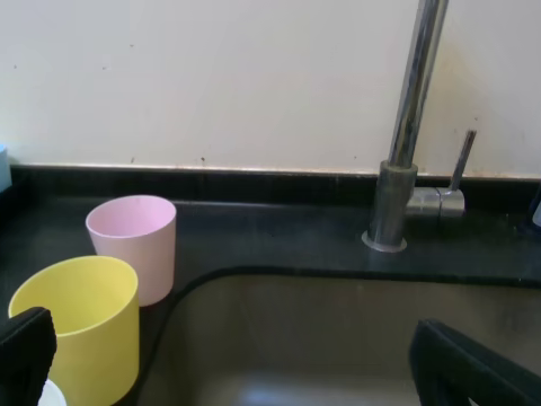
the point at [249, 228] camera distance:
17.6 inches
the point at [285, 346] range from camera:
16.4 inches
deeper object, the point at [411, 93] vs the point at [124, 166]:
the point at [124, 166]
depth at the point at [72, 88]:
17.5 inches
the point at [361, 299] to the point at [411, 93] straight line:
8.2 inches
